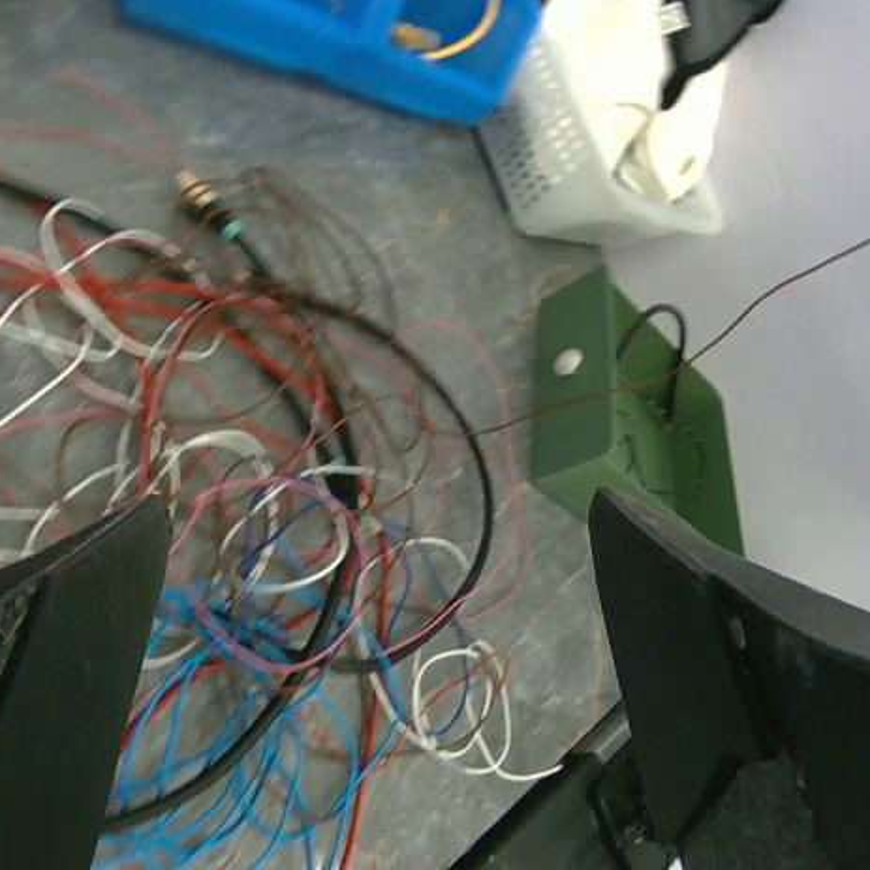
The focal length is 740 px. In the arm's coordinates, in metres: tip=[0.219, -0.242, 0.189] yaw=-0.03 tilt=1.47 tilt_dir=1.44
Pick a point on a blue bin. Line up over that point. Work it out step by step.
Blue bin: pixel (286, 23)
Going straight down, the gripper lands at: (52, 667)
Gap right in the image ≈ 0.028 m
Gap up in the image ≈ 0.357 m
Image right, in the arm's axes = (cos(yaw), sin(yaw)) = (cos(-0.03), sin(-0.03)) = (1.000, -0.030)
Image up, in the arm's axes = (-sin(yaw), cos(yaw)) = (0.030, 1.000)
Move = gap right × image right + gap up × image up = 0.028 × (1.000, -0.030) + 0.357 × (0.030, 1.000) = (0.039, 0.356) m
New position = tip + move = (0.219, -0.242) + (0.039, 0.356) = (0.258, 0.114) m
Length of the move = √(0.039² + 0.356²) = 0.358 m
Lined up before the move (within 0.02 m)? 0.358 ≥ 0.02, so no
